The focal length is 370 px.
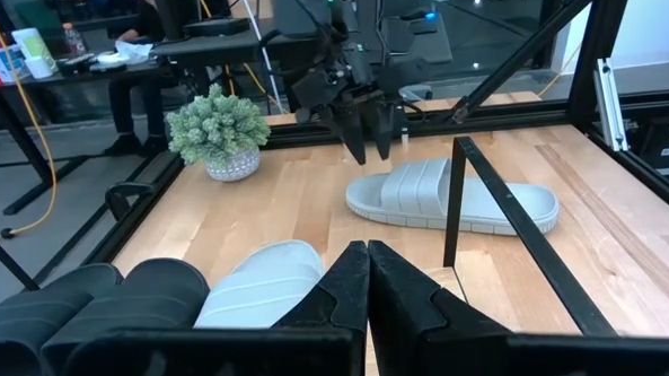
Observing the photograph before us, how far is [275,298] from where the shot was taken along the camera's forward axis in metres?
0.294

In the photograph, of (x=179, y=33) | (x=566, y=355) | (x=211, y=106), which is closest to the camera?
(x=566, y=355)

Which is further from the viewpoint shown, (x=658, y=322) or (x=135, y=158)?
(x=135, y=158)

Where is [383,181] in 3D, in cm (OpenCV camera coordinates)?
(7.0, -1.0, 53.0)

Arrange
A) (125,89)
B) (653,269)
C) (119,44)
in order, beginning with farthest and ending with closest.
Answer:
(125,89), (119,44), (653,269)

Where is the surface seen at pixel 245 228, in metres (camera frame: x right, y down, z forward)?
(-0.125, 0.057, 0.513)

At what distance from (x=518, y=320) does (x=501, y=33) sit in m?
3.809

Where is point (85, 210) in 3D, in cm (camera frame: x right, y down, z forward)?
(-154.3, 13.9, 223.4)

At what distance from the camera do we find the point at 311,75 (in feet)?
1.334

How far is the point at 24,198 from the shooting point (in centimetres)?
242.7

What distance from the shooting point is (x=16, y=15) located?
2.962 meters

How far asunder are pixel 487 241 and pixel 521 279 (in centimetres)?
6.4

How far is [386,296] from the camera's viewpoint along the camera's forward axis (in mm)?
78

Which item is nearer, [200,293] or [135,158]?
[200,293]

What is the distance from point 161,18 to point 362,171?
0.801 m

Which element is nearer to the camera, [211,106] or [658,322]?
[658,322]

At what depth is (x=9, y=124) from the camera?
237.0cm

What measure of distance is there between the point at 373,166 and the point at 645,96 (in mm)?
522

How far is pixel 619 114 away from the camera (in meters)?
0.586

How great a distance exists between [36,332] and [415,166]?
41.2 centimetres

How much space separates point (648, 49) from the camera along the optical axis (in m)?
2.531

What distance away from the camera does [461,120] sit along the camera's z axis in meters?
0.667

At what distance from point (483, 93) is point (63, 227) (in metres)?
2.390
